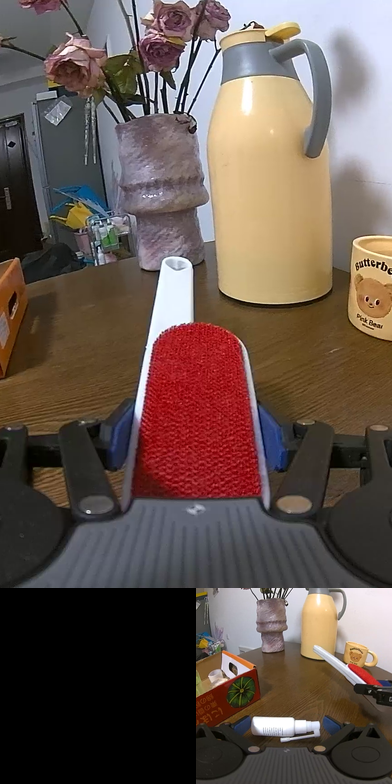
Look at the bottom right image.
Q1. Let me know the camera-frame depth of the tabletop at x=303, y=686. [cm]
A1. 26.3cm.

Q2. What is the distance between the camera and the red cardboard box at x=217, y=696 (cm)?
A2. 14.2cm.

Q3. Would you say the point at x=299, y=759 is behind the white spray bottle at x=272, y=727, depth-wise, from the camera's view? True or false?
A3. False.

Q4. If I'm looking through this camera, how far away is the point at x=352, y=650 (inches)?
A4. 13.8in.

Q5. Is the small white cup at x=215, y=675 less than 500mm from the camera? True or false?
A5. True.

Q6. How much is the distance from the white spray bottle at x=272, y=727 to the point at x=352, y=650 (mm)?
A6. 364mm.

